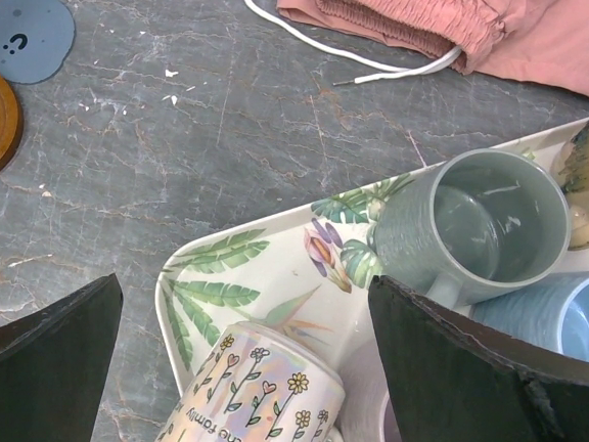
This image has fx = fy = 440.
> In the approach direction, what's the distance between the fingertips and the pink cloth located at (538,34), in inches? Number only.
11.7
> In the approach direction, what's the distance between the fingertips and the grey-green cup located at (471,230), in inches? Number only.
5.4
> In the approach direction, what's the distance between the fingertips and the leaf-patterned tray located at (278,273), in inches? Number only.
4.4
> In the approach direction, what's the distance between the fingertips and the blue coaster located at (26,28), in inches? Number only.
11.5
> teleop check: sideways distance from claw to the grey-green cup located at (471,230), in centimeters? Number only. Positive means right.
17.5
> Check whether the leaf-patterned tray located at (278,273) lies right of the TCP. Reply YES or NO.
YES.
